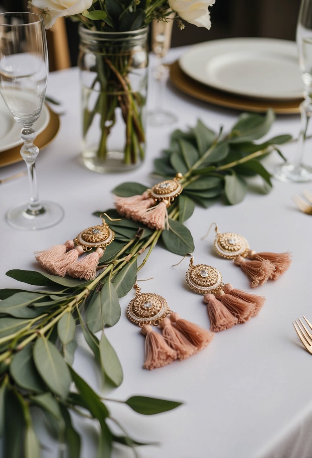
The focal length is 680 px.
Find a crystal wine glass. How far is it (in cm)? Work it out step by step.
Pixel: (161, 71)
Endpoints: (160, 126), (162, 20)
Span in pixels = √((162 - 160)² + (126 - 20)²) = 106 px
Physical span ≈ 15.9 cm
Distance = focal length · physical span / span in pixels = 680 · 15.9 / 106 = 102.0 cm
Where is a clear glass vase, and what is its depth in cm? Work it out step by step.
Pixel: (113, 98)
Endpoints: (113, 32), (113, 171)
Span in pixels = 171 - 32 = 139 px
Physical span ≈ 17.5 cm
Distance = focal length · physical span / span in pixels = 680 · 17.5 / 139 = 85.6 cm
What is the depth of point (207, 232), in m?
0.80
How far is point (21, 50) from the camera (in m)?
0.74
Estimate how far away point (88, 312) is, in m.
0.68
